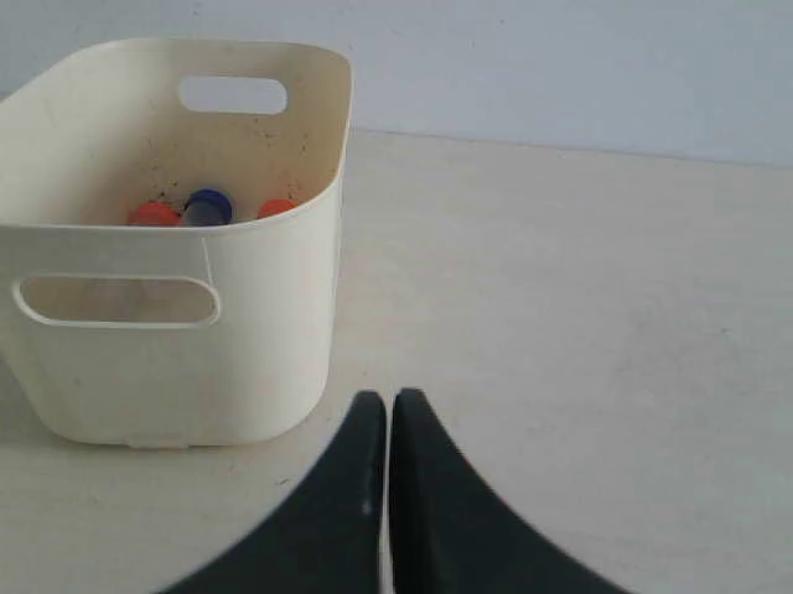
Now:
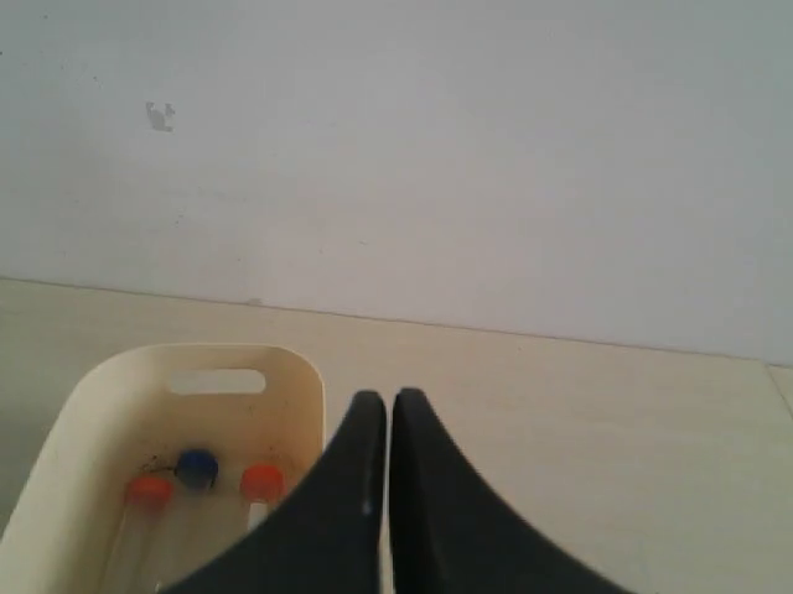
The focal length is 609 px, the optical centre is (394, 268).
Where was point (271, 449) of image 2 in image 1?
[285, 198]
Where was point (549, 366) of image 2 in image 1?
[591, 167]
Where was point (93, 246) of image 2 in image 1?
[102, 39]
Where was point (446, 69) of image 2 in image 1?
out of view
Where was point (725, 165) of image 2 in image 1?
out of view
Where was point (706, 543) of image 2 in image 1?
[779, 294]
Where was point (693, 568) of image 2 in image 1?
[765, 310]
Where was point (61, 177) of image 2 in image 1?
out of view
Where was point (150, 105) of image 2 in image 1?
out of view
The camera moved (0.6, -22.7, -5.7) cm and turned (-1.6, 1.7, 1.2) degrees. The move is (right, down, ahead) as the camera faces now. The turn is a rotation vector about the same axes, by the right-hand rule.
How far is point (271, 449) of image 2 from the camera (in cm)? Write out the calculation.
Match in image 1: (285, 198)
Lens distortion: small
With the camera's turn undone = (285, 198) rotated by (1.6, -1.7, -1.2) degrees = (264, 183)
Parallax in y = 183 - 449 = -266 px
Pixels from centre = 183 - 268 = -85 px
Depth = (focal length × move down - pixels from centre × move ahead) / parallax = (609 × (-22.7) - (-85) × (-5.7)) / (-266) = (-13824.3 - 484.5) / (-266) = -14308.8 / (-266) = 53.8 cm
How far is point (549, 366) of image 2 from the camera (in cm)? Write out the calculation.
Match in image 1: (591, 167)
Lens distortion: small
With the camera's turn undone = (591, 167) rotated by (1.6, -1.7, -1.2) degrees = (570, 147)
Parallax in y = 147 - 366 = -219 px
Pixels from centre = 147 - 268 = -121 px
Depth = (focal length × move down - pixels from centre × move ahead) / parallax = (609 × (-22.7) - (-121) × (-5.7)) / (-219) = (-13824.3 - 689.7) / (-219) = -14514 / (-219) = 66.3 cm
